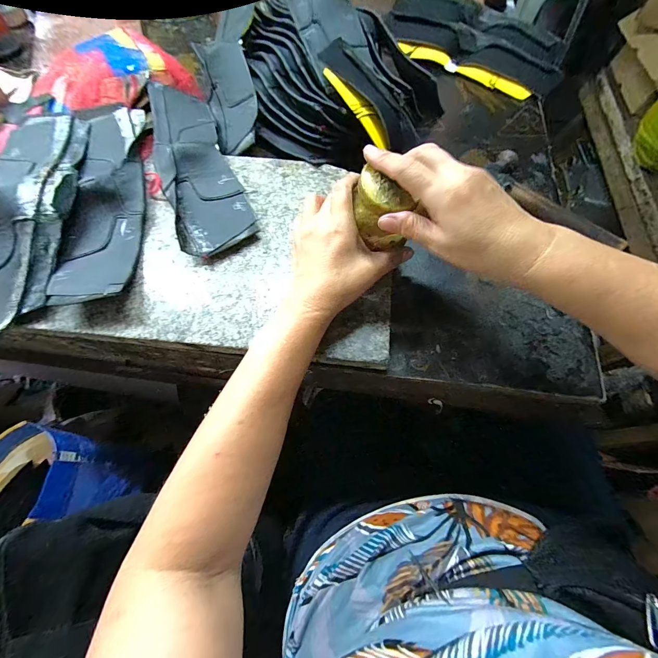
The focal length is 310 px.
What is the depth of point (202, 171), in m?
0.388
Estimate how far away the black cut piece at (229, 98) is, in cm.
44.5
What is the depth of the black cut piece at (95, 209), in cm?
36.6
